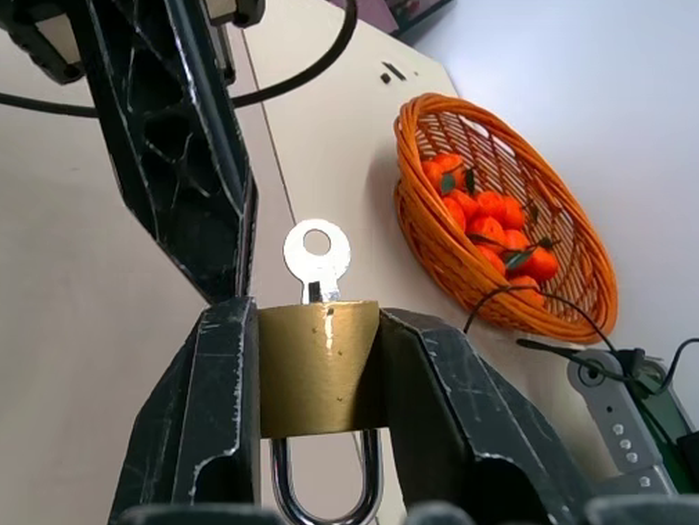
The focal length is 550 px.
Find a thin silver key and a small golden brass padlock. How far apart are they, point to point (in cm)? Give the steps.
Thin silver key: pixel (317, 261), depth: about 10.7 cm
Small golden brass padlock: pixel (317, 369), depth: about 9.1 cm
Difference in the image plane: about 1.9 cm
Depth difference = 10.7 - 9.1 = 1.6 cm
Distance = sqrt(difference in the image plane^2 + depth difference^2) = sqrt(1.9^2 + 1.6^2) = 2.5 cm
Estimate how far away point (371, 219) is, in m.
0.48
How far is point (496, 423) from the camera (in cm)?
6.5
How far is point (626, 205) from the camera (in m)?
0.58
